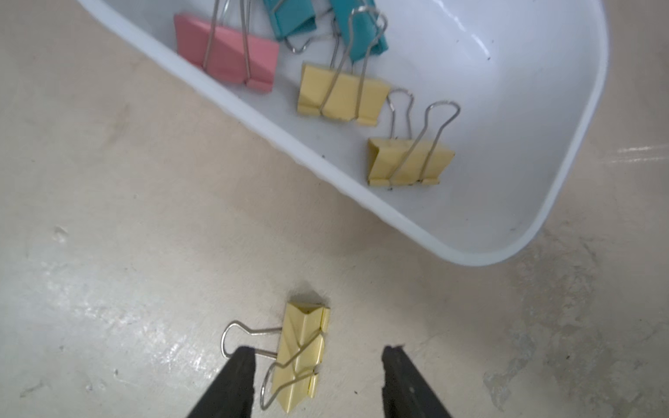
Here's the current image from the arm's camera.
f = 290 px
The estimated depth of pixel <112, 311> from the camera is 155 mm.
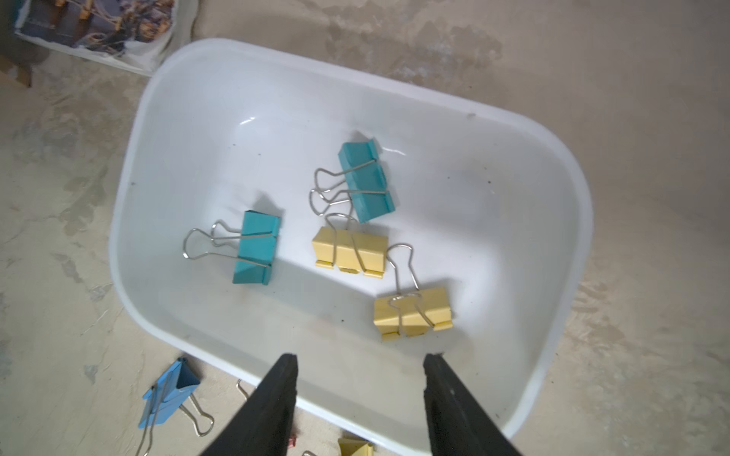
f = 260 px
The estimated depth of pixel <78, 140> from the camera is 243 mm.
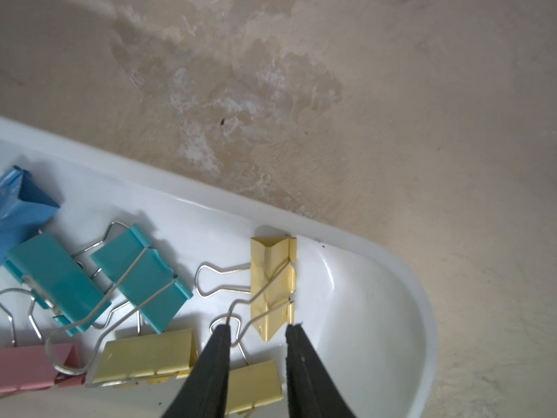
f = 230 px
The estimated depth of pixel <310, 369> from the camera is 71 mm.
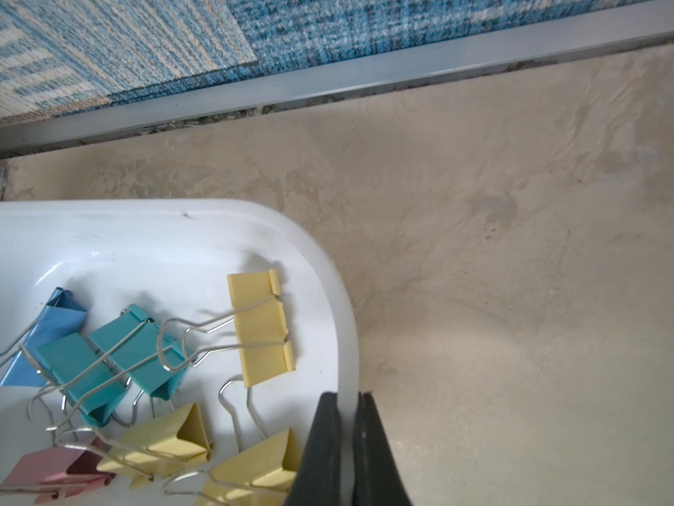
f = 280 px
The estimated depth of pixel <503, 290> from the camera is 138 mm.
